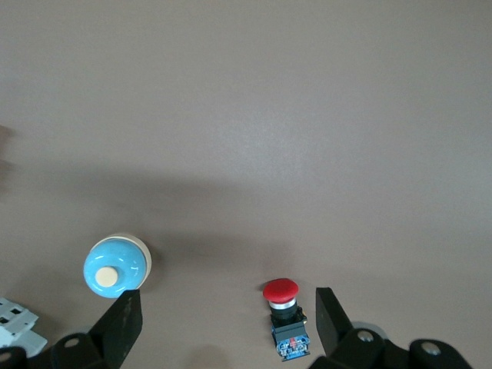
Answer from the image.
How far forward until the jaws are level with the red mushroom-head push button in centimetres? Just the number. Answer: 14.1
